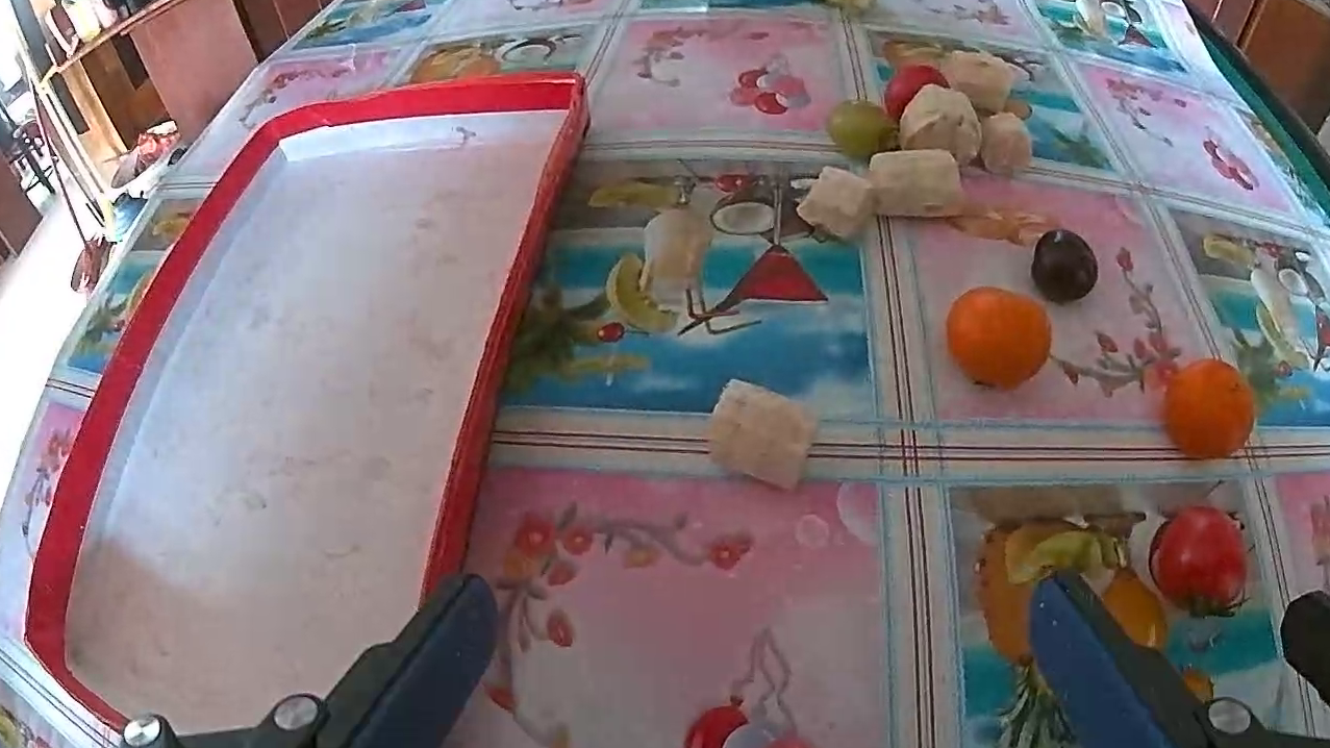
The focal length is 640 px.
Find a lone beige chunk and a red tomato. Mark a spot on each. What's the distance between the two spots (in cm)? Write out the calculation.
Lone beige chunk: pixel (762, 432), depth ~ 17.0 cm
Red tomato: pixel (1198, 561), depth ~ 15.0 cm
Offset across the image ~ 13.2 cm
Depth offset = 17.0 - 15.0 = 2.0 cm
Total distance = sqrt(offset across the image**2 + depth offset**2) = sqrt(13.2**2 + 2.0**2) = 13.4 cm
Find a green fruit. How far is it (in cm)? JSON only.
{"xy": [859, 128], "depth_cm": 25.2}
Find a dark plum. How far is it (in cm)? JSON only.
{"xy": [1062, 266], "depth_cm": 21.6}
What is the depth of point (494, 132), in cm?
26.9
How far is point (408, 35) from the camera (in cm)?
34.9
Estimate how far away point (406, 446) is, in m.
0.184
